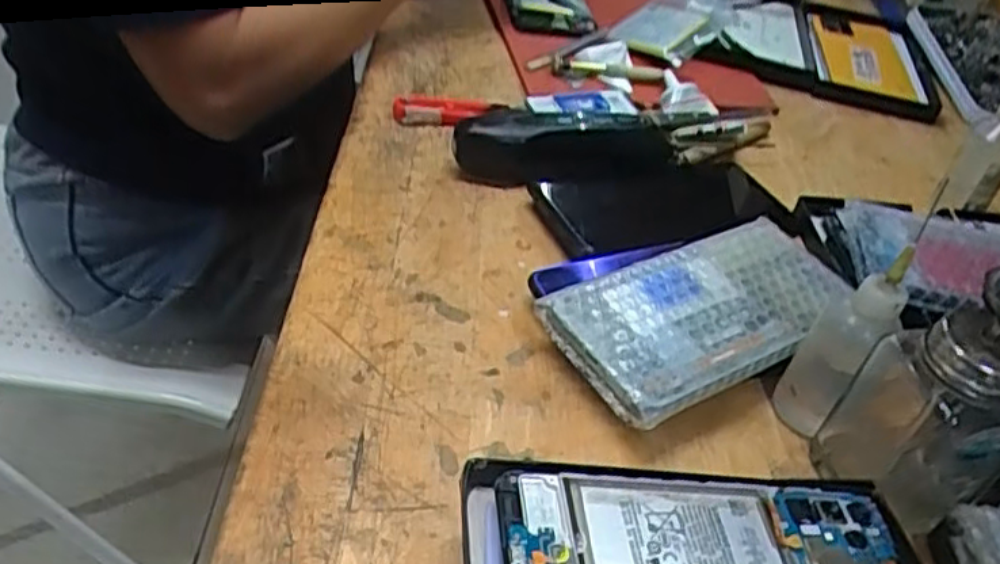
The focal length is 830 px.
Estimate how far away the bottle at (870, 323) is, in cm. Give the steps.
Opposite edges: (948, 182), (771, 401)
Physical span ≈ 12.2 cm
Span in pixels = √((948 - 771)² + (401 - 182)²) = 282 px
Distance from the camera = focal length × physical span / span in pixels = 830 × 12.2 / 282 = 35.9 cm
